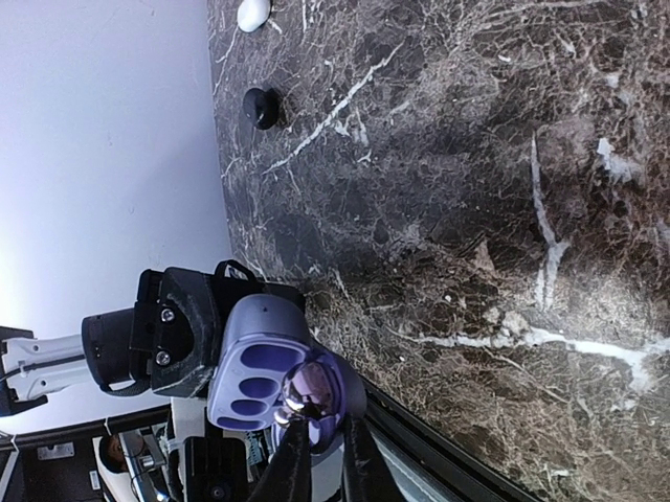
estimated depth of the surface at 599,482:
0.106 m
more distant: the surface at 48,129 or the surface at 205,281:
the surface at 48,129
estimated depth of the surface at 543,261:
0.131 m
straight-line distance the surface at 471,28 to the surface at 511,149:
0.060 m
